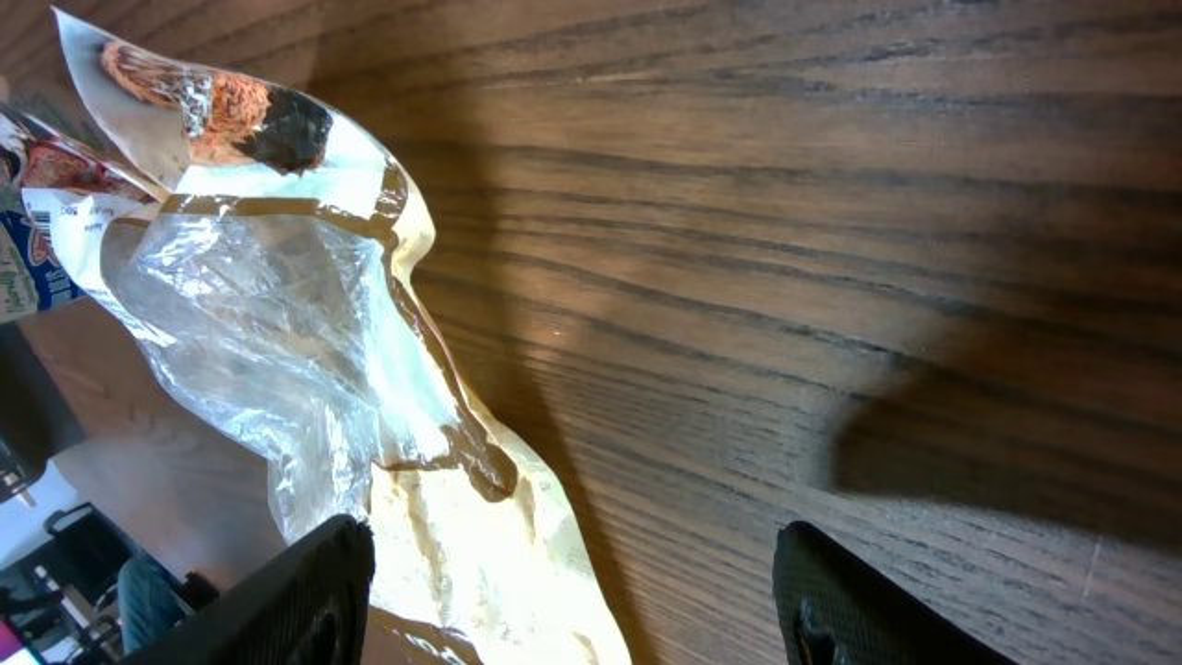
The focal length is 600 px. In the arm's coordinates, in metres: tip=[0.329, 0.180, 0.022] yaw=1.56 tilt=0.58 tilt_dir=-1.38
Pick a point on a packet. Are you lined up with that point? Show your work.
Packet: at (248, 274)
Where the gripper would land: (673, 437)
Offset right in the image ≈ -0.082 m
Offset up in the image ≈ 0.025 m
Image right, in the arm's axes = (cos(yaw), sin(yaw)) = (cos(1.56), sin(1.56)) = (0.011, 1.000)
Image up, in the arm's axes = (-sin(yaw), cos(yaw)) = (-1.000, 0.011)
Move = offset right × image right + offset up × image up = -0.082 × (0.011, 1.000) + 0.025 × (-1.000, 0.011) = (-0.026, -0.082) m
Target = tip + move = (0.329, 0.180) + (-0.026, -0.082) = (0.303, 0.098) m
Distance to move = √((-0.026)² + (-0.082)²) = 0.086 m
Lined up (within 0.02 m)? 0.086 ≥ 0.02, so no
